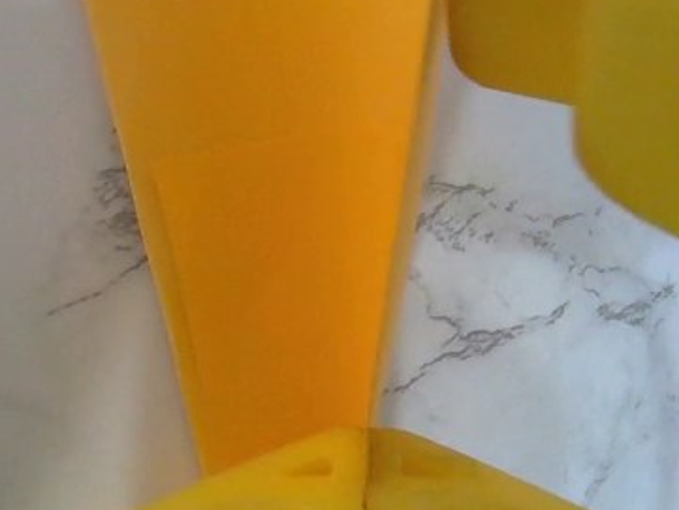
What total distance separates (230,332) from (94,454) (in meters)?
0.019

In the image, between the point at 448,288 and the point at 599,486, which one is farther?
the point at 599,486

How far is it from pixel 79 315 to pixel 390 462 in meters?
0.037

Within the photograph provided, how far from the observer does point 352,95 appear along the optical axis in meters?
0.078

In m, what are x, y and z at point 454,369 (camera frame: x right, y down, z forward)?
(0.018, 0.018, 0.114)

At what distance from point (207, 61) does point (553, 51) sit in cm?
3.5

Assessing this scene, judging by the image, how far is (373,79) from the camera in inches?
3.07

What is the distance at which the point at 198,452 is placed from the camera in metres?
0.086

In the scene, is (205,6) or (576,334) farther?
(576,334)

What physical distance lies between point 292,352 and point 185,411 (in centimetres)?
1.4

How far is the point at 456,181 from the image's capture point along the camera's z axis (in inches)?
4.60

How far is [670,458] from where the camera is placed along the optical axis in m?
0.151

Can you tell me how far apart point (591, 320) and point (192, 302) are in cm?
8.5

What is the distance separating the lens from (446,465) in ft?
0.261

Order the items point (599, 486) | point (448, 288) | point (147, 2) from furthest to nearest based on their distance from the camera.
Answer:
point (599, 486) > point (448, 288) > point (147, 2)

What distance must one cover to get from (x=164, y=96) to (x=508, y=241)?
0.068m

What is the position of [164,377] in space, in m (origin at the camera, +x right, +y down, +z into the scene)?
(-0.020, 0.014, 0.085)

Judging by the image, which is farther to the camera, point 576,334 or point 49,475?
point 576,334

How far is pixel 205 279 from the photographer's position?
0.080 meters

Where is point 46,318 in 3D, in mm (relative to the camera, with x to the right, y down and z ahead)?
(-30, 7, 77)

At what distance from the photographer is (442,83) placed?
11.7 cm

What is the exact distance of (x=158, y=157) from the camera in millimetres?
77

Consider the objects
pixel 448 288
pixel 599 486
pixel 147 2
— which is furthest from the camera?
pixel 599 486
